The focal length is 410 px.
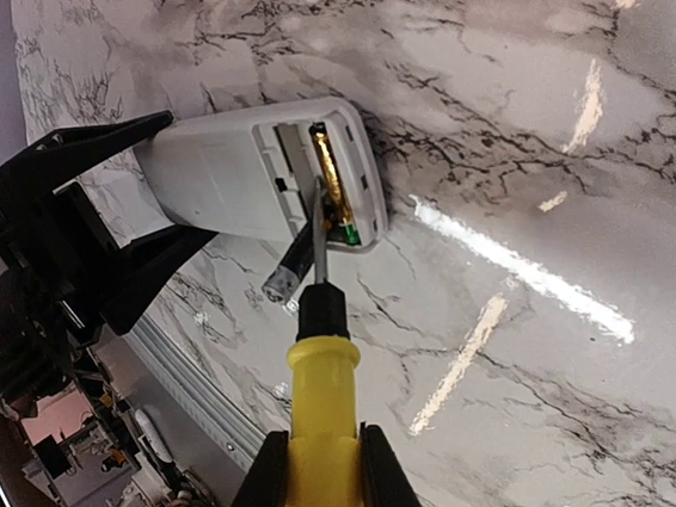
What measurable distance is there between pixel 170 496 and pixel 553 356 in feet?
3.596

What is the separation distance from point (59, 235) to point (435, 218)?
0.552 feet

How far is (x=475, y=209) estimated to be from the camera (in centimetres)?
12.0

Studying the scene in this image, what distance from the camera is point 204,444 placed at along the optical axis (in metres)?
0.458

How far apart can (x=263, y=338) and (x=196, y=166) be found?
11.7 cm

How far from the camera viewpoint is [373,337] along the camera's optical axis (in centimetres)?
17.4

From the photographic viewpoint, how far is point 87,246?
19.8 cm

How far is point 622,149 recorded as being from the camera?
0.085 m

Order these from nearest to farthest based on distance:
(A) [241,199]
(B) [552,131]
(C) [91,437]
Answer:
(B) [552,131] < (A) [241,199] < (C) [91,437]

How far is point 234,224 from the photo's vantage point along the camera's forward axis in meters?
0.169

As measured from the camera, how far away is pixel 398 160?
131 millimetres

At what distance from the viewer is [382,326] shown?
0.168 m

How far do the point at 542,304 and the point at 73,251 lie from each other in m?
0.203

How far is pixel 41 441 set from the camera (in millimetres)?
2521

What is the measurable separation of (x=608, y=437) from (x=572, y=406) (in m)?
0.021

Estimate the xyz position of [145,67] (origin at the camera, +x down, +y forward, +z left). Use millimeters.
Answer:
(-108, 204, 111)

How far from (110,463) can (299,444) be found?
144.68 inches

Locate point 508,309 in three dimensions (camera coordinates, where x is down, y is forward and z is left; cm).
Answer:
(1.9, 12.7, -5.6)

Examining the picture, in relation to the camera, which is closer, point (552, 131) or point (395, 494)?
point (395, 494)

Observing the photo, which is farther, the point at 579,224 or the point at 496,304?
the point at 496,304

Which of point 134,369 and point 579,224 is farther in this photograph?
point 134,369

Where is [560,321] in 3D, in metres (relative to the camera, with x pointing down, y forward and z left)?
(0.022, 0.116, -0.070)

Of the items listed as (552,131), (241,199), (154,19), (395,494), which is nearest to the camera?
(395,494)
